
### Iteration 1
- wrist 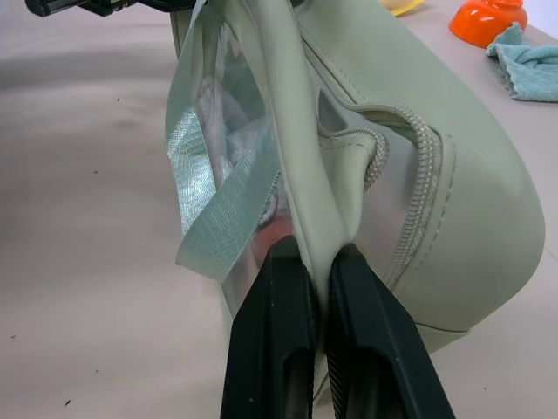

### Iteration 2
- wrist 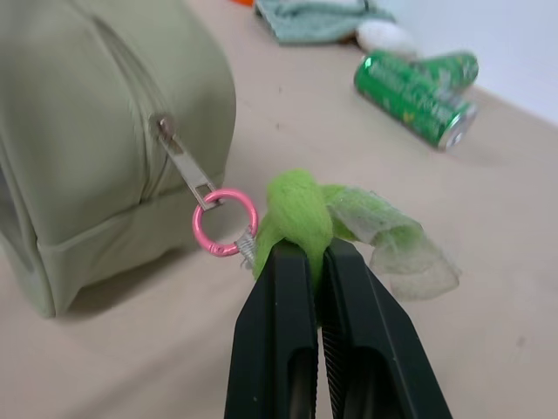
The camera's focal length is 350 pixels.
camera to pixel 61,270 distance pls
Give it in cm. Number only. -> 13.7
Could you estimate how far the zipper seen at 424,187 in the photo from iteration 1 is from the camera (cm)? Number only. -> 8.2
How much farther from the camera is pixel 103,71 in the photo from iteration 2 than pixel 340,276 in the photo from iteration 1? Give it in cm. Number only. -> 5.1
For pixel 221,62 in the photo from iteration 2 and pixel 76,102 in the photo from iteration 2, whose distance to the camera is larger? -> pixel 221,62 in the photo from iteration 2
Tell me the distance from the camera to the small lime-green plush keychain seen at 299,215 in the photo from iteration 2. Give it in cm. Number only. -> 8.3
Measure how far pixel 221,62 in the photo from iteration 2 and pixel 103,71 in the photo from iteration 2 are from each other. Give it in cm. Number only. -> 5.1
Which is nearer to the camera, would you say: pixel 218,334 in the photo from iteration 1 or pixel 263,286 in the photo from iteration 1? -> pixel 263,286 in the photo from iteration 1
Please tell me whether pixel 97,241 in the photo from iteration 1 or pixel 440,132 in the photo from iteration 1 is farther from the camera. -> pixel 97,241 in the photo from iteration 1
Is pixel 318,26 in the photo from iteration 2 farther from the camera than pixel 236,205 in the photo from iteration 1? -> yes
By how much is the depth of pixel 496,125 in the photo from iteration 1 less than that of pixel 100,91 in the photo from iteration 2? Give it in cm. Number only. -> 2.5
